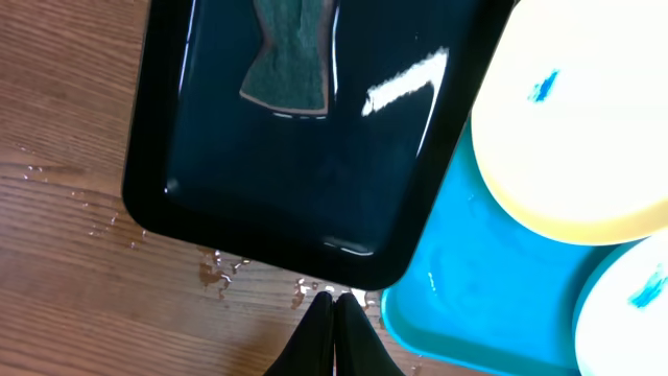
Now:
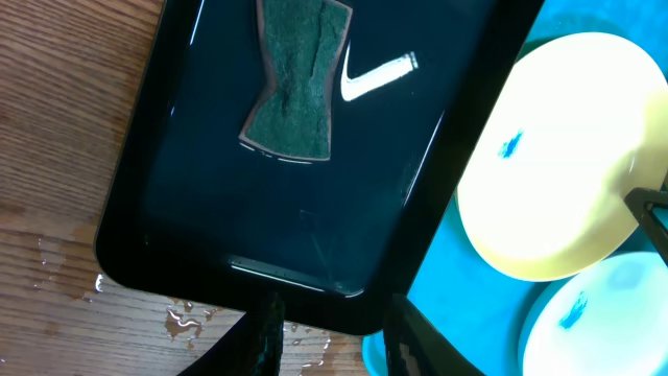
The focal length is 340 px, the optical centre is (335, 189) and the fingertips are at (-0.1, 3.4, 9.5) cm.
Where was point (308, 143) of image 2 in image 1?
[301, 95]
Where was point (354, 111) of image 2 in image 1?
[354, 61]
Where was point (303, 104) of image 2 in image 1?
[292, 55]
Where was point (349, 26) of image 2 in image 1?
out of view
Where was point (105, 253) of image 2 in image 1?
[133, 206]
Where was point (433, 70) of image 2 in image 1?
[440, 5]
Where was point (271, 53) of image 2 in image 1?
[261, 9]
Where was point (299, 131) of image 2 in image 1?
[290, 83]
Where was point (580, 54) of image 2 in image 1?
out of view
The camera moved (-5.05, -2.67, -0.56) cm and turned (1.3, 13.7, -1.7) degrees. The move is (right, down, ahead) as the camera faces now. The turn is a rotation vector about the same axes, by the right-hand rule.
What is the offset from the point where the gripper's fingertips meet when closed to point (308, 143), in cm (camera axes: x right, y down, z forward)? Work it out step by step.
Same point in image 1: (301, 95)
Lens distortion: small
With the camera's turn undone = (301, 95) rotated by (-1.3, -13.7, 1.7) degrees = (219, 96)
Parallax in x = 219 - 308 = -89 px
Pixels from centre = 219 - 335 = -116 px
Depth = (focal length * move right - pixels from centre * move ahead) / parallax = (340 * (-5.05) - (-116) * (-0.56)) / (-89) = (-1717 - 64.96) / (-89) = -1781.96 / (-89) = 20.0 cm
Right of the camera = (x - centre x) * depth / focal length = (308 - 335) * 20.0 / 340 = -1.6 cm
Down from the camera = (y - centre y) * depth / focal length = (143 - 189) * 20.0 / 340 = -2.7 cm
Offset = (right, down, depth) - fingertips = (-1.6, -2.7, 20.0) - (-0.1, 3.4, 9.5) = (-1.5, -6.1, 10.5) cm
Would the fingertips close on that exact spot? no
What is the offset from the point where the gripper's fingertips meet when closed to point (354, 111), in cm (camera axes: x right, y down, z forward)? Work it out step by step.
Same point in image 1: (354, 61)
Lens distortion: small
With the camera's turn undone = (354, 61) rotated by (-1.3, -13.7, 1.7) degrees = (276, 67)
Parallax in x = 276 - 354 = -78 px
Pixels from centre = 276 - 335 = -59 px
Depth = (focal length * move right - pixels from centre * move ahead) / parallax = (340 * (-5.05) - (-59) * (-0.56)) / (-78) = (-1717 - 33.04) / (-78) = -1750.04 / (-78) = 22.4 cm
Right of the camera = (x - centre x) * depth / focal length = (354 - 335) * 22.4 / 340 = 1.3 cm
Down from the camera = (y - centre y) * depth / focal length = (111 - 189) * 22.4 / 340 = -5.1 cm
Offset = (right, down, depth) - fingertips = (1.3, -5.1, 22.4) - (-0.1, 3.4, 9.5) = (1.4, -8.5, 12.9) cm
Would the fingertips close on that exact spot? no
